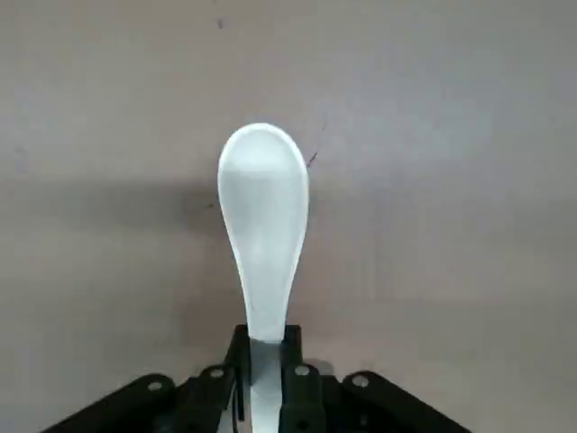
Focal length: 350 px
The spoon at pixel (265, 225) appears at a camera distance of 13 cm.
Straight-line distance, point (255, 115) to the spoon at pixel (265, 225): 11 cm.
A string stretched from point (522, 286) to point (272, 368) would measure 19 cm.
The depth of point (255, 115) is 22 cm.
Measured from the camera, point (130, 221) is 24 cm away.
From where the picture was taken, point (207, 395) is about 10 cm away.
